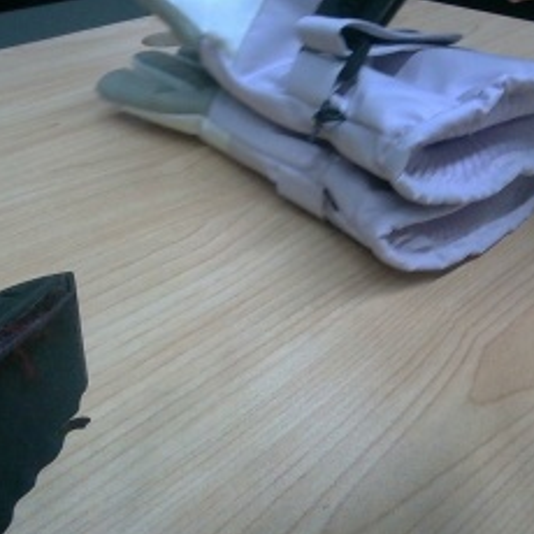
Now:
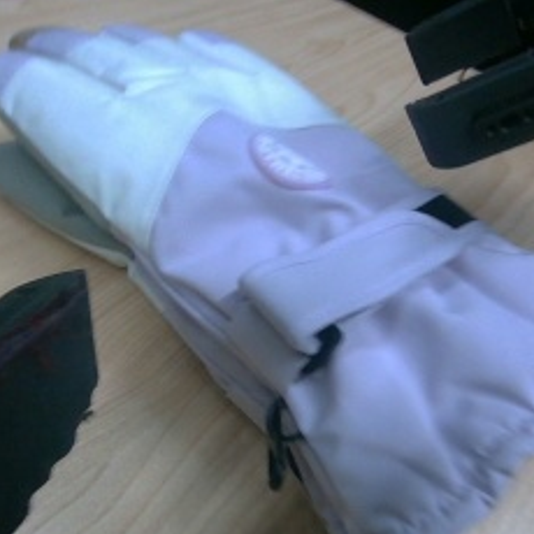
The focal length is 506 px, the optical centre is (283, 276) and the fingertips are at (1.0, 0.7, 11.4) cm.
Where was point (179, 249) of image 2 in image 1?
[259, 60]
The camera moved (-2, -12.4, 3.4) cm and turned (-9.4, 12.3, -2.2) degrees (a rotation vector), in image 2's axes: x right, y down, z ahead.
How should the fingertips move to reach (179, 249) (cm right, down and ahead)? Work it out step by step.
In image 1: (259, 60)
Lens distortion: small
Without the rotation = (259, 60) rotated by (9.4, -12.3, 2.2) degrees = (151, -60)
Parallax in y = -60 − 249 = -309 px
Pixels from centre = -60 − 276 = -336 px
Depth = (focal length × move down − pixels from centre × move ahead) ÷ parallax = (506 × (-12.4) − (-336) × 3.4) ÷ (-309) = (-6274.4 − (-1142.4)) ÷ (-309) = -5132 ÷ (-309) = 16.6 cm
Right of the camera = (x − centre x) × depth ÷ focal length = (179 − 283) × 16.6 ÷ 506 = -3.4 cm
Down from the camera = (y − centre y) × depth ÷ focal length = (249 − 276) × 16.6 ÷ 506 = -0.9 cm
From the fingertips = (right, down, depth) − fingertips = (-3.4, -0.9, 16.6) − (1.0, 0.7, 11.4) = (-4.4, -1.6, 5.2) cm
Would the fingertips close on that exact spot? no
